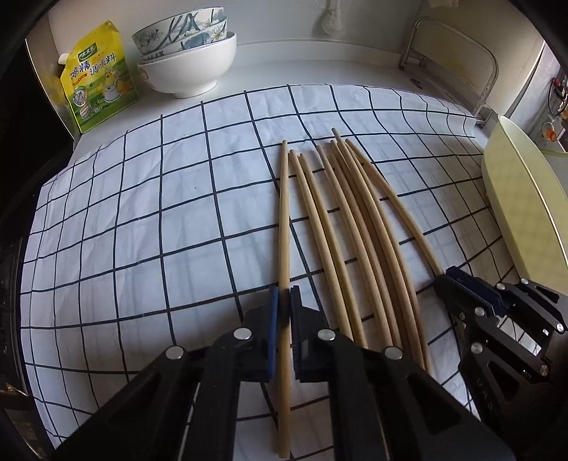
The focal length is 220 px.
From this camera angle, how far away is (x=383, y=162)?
0.180 metres

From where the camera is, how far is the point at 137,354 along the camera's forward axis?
0.105 metres

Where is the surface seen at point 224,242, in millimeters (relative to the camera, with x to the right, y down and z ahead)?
(-39, 3, 141)

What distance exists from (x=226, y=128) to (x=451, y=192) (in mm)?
237

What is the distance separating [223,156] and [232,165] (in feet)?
0.047

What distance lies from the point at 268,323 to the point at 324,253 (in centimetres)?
6.4

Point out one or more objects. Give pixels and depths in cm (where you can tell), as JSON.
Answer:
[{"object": "metal rack", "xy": [491, 66]}, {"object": "yellow seasoning pouch", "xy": [98, 82]}, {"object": "white checked cloth", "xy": [142, 220], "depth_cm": 14.7}, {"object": "tray", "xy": [522, 209]}]

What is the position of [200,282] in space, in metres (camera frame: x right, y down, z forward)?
(-0.053, 0.028, 0.129)

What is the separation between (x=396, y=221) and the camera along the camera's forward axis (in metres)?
0.153

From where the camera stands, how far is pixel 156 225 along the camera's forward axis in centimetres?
14.6

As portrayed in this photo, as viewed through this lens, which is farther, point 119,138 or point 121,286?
point 119,138

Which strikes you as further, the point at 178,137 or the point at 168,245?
the point at 178,137

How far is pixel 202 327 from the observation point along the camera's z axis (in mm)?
118

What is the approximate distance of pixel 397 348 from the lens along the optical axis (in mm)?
66

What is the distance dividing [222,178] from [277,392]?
15.6 centimetres

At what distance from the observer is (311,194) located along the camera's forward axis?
0.160 metres

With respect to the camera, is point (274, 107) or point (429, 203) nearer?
point (429, 203)

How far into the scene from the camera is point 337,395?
0.160ft
